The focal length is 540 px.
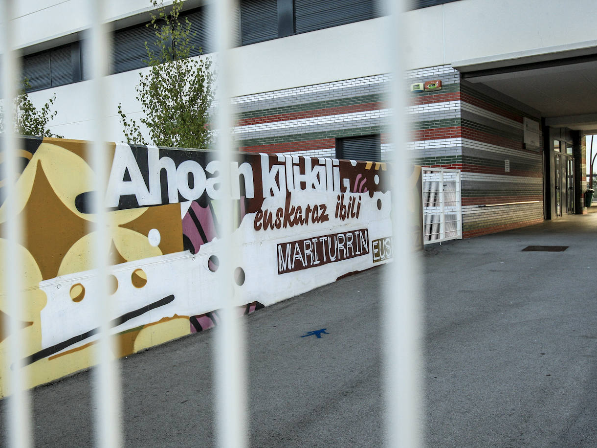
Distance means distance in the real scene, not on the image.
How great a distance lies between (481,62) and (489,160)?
3106 millimetres

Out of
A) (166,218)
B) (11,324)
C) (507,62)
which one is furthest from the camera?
(507,62)

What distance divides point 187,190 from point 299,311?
1.98 metres

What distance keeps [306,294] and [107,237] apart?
20.5 feet

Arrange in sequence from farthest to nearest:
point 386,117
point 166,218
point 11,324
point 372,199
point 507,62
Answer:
point 507,62 → point 372,199 → point 166,218 → point 11,324 → point 386,117

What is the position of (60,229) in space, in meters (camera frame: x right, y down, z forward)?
(-1.96, 0.05, 4.41)

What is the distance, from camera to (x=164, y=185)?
5.35 meters

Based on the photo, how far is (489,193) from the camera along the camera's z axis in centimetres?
1425

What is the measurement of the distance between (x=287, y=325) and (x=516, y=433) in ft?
10.1

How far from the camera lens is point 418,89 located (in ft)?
41.3

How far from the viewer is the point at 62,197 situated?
440 cm

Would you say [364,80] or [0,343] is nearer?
[0,343]

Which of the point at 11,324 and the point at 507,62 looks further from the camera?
the point at 507,62

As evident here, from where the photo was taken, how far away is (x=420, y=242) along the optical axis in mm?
10578

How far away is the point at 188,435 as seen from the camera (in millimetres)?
3107

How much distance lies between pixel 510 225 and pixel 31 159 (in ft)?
47.1

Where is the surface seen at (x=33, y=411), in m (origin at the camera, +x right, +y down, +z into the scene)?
(-1.81, 1.27, 3.65)

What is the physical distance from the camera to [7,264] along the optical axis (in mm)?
1358

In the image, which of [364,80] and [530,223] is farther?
[530,223]

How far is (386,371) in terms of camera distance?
156 inches

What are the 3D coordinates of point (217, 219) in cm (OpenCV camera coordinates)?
(-85, -4, 565)

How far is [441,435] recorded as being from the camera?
299 centimetres

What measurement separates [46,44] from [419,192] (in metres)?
12.0
